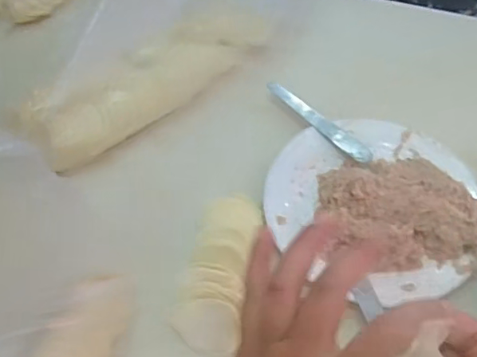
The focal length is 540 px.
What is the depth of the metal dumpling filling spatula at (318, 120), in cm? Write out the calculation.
Endpoints: (268, 84), (371, 162)
Actual size: about 15.1 cm
Size in pixels = sqrt((371 - 268)^2 + (162 - 84)^2) = 129 px
Distance = focal length * actual size / size in pixels = 540 * 15.1 / 129 = 63.2 cm
